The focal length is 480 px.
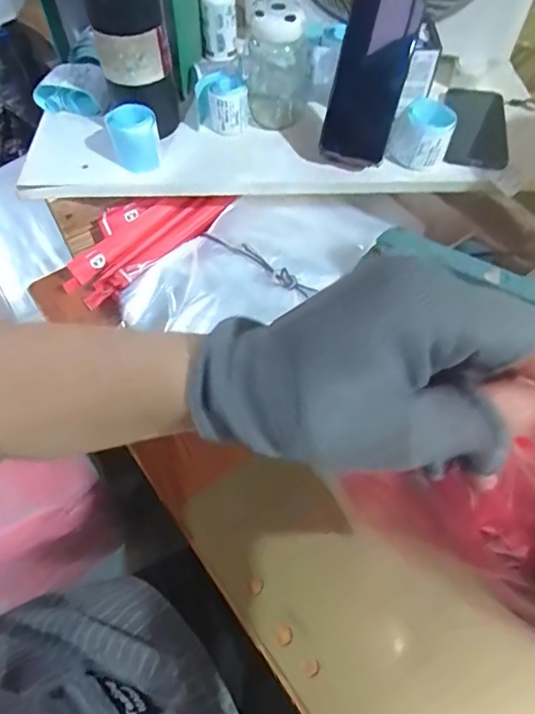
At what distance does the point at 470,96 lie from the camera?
26.79 inches

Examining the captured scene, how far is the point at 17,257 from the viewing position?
42.38 inches

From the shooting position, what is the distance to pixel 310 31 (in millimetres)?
670

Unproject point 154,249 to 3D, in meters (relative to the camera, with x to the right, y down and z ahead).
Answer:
(-0.147, -0.140, 0.619)

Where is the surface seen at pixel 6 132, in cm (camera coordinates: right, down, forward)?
(-68.2, -58.7, 124.7)

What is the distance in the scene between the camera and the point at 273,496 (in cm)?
50.4

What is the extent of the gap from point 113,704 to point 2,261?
0.986 metres

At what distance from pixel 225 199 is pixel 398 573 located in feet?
1.697

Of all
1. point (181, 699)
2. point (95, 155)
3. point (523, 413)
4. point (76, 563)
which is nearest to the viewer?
point (523, 413)

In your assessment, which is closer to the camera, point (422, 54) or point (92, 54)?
point (422, 54)

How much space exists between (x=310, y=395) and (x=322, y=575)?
51.0 centimetres

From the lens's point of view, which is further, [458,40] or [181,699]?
[458,40]

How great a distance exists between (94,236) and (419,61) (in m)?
0.467

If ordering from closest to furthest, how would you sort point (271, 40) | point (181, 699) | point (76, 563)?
point (181, 699) < point (271, 40) < point (76, 563)

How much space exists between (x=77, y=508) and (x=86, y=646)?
0.905 feet

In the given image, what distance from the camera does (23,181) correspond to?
572 millimetres

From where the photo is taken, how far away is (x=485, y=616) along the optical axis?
21.51 inches

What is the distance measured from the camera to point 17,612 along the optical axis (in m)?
0.468

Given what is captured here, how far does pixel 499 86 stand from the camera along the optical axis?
66.3cm

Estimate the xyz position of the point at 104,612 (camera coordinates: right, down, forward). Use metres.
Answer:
(-0.158, 0.249, 0.464)

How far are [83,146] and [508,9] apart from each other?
57.3 cm

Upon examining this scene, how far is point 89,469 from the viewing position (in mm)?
666
